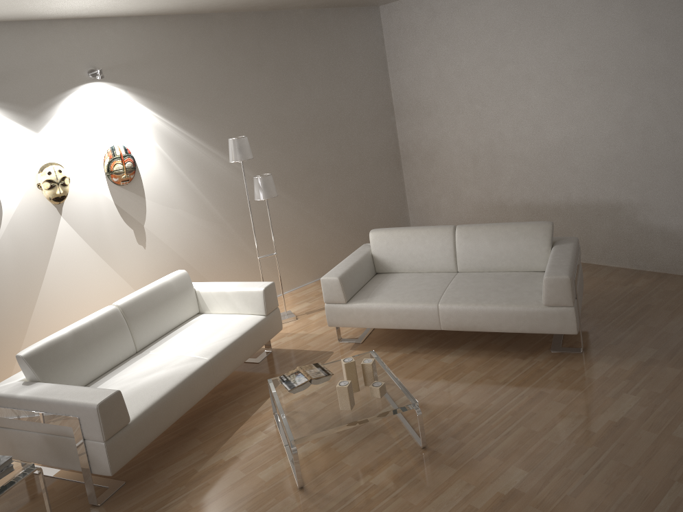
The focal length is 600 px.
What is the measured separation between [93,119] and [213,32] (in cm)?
136

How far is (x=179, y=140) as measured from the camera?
5220 millimetres

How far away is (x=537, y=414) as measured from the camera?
11.5 ft

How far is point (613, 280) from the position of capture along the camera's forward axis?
204 inches

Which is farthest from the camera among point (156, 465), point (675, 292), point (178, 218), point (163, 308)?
point (178, 218)

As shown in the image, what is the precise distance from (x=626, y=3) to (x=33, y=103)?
4728mm

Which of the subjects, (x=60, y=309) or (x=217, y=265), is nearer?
(x=60, y=309)

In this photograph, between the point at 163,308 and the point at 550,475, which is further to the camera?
the point at 163,308

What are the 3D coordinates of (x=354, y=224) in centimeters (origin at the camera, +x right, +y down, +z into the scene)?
(14, -35, 667)

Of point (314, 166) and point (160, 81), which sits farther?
point (314, 166)

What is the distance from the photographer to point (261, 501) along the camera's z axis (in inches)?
126

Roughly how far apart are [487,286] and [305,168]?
254 centimetres

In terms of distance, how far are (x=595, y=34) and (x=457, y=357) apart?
9.68 ft

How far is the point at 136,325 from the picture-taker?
422 centimetres

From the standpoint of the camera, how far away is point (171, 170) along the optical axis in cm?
521

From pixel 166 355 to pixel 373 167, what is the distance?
137 inches

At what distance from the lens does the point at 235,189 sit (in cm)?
565

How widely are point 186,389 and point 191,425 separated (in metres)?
0.37

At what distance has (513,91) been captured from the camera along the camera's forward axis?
5639 mm

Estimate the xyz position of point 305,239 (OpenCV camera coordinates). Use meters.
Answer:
(-0.37, -0.18, 6.26)

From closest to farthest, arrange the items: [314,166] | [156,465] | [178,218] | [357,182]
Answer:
[156,465] → [178,218] → [314,166] → [357,182]

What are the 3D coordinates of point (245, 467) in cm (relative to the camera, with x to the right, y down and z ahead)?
(-52, 113, 348)

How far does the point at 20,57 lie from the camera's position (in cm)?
432
